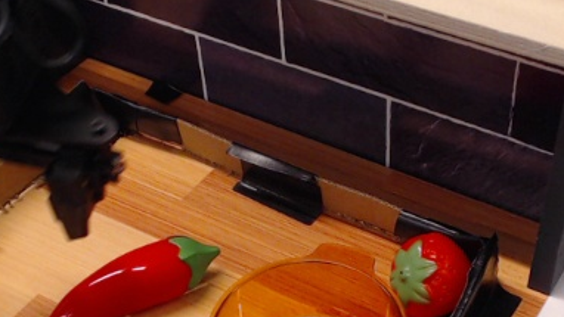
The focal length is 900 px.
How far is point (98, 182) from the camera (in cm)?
39.6
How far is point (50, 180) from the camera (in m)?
0.357
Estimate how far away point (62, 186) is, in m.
0.360
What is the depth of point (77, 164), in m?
0.355
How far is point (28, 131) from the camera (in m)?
0.345
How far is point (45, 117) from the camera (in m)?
0.349
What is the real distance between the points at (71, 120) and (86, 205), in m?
0.040
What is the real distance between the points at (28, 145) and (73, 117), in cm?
2.8
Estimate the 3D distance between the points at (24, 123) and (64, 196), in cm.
3.5
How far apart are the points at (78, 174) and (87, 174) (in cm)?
1.0
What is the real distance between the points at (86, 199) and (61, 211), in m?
0.017
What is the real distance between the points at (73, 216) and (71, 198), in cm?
1.5
